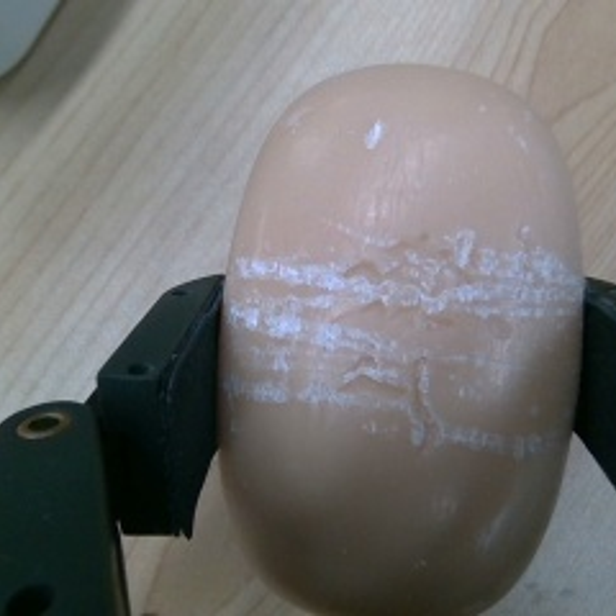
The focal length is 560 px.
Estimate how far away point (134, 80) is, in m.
0.133
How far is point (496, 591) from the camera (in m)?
0.081
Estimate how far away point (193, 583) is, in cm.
12.7
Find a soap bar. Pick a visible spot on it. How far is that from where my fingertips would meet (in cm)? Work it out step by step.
Where the fingertips would meet: at (386, 318), depth ≈ 11.2 cm
Soap bar: at (401, 324), depth ≈ 7.7 cm
Forward = object depth − fingertip depth = 7.7 − 11.2 = -3.5 cm
Right of the fingertips ≈ -0.1 cm
Down from the fingertips ≈ 0.0 cm
Distance = √(forward² + right² + down²) = √((-3.5)² + (-0.1)² + 0.0²) = 3.5 cm
